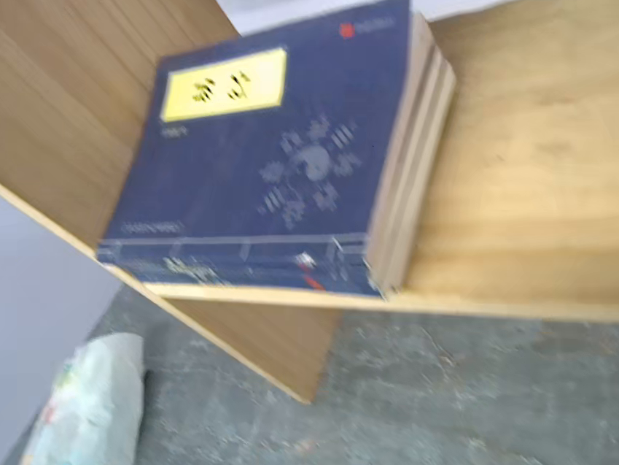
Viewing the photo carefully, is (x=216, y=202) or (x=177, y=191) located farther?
(x=177, y=191)

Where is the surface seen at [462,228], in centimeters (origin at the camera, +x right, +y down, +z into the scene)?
(7.3, -0.2, 22.2)

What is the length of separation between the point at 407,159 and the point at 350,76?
0.054 metres

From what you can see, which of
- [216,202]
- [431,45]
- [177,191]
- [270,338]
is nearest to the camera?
[431,45]

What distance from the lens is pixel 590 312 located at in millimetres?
175

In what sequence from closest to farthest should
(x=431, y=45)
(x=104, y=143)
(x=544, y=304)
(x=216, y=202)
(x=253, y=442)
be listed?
(x=544, y=304), (x=431, y=45), (x=216, y=202), (x=104, y=143), (x=253, y=442)

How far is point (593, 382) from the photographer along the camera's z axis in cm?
34.5

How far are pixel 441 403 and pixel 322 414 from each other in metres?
0.116

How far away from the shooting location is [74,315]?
2.444 ft

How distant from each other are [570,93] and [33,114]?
0.280m

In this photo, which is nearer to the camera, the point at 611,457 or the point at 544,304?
the point at 544,304

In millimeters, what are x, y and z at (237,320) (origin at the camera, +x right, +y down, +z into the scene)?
(-53, 65, 396)

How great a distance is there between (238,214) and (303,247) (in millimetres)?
50

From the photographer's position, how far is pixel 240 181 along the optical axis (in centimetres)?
26.3

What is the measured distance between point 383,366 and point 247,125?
10.40 inches

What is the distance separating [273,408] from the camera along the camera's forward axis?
494 mm

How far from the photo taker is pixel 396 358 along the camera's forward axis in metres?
0.447

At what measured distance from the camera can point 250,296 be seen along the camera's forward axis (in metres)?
0.274

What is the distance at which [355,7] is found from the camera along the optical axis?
0.832ft

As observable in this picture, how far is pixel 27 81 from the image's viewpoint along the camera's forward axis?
28.0cm

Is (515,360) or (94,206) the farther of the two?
(515,360)

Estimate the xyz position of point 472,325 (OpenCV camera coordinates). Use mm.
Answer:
(147, 78, 423)

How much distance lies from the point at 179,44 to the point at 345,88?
6.15 inches
